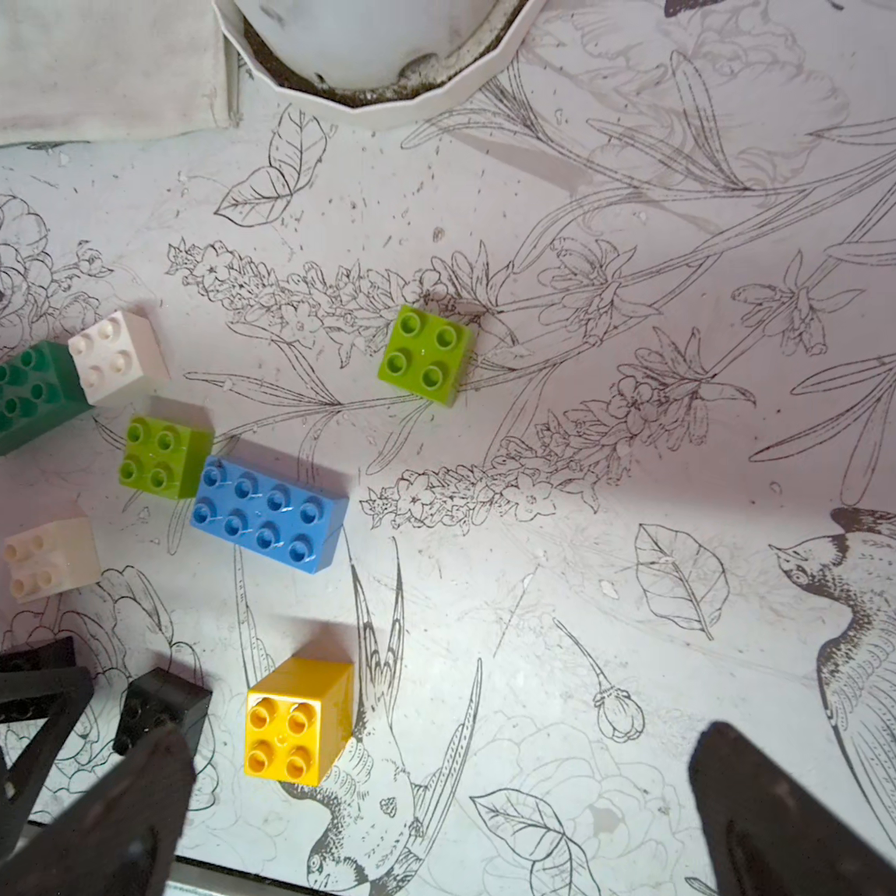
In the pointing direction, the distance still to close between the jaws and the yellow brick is 3.0 inches.
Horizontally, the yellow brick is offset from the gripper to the left.
